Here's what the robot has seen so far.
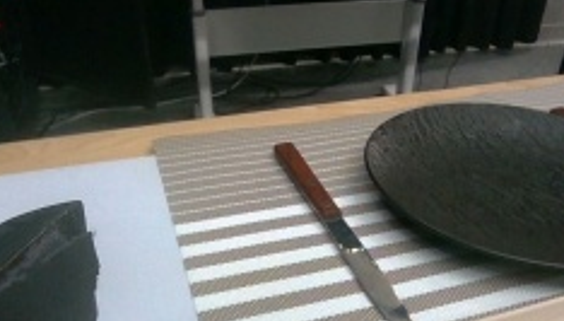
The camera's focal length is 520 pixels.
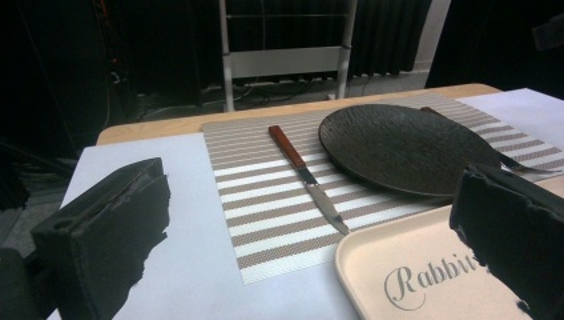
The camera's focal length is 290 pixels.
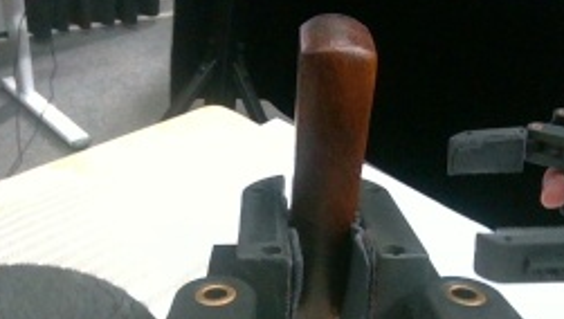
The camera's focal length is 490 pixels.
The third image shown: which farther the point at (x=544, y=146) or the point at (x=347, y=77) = point at (x=544, y=146)
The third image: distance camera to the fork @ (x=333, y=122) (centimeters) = 8
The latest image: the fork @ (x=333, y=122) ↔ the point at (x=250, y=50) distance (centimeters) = 146
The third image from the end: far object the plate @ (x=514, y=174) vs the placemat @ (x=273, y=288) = plate
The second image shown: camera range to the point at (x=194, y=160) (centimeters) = 34
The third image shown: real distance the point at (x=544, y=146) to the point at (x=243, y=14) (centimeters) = 130
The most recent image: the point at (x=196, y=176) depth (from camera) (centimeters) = 47
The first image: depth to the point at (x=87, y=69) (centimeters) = 176
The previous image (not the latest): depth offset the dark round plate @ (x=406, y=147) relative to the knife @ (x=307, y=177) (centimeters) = 5
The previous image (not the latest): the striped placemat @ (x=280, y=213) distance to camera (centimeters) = 27
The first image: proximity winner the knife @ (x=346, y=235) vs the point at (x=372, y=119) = knife @ (x=346, y=235)
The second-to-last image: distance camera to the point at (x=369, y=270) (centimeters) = 22
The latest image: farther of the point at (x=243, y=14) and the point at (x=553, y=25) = point at (x=243, y=14)
